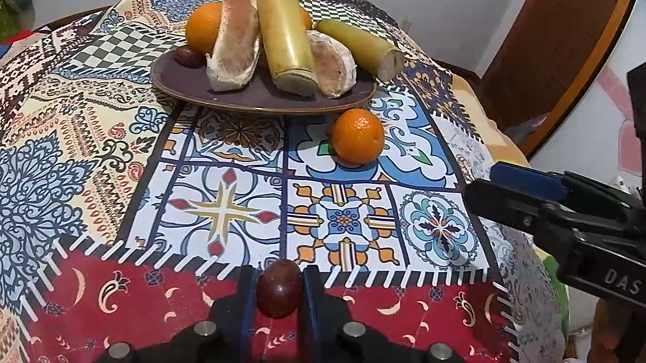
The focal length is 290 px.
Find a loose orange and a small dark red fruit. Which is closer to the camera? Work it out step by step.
Loose orange: at (357, 135), depth: about 17.0 cm
Small dark red fruit: at (279, 294), depth: about 11.3 cm
Compare the depths: 11.3 < 17.0
Closer: small dark red fruit
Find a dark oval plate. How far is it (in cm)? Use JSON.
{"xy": [187, 82], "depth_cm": 20.8}
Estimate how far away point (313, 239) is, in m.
0.148
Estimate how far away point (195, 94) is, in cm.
19.3
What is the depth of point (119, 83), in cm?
19.5
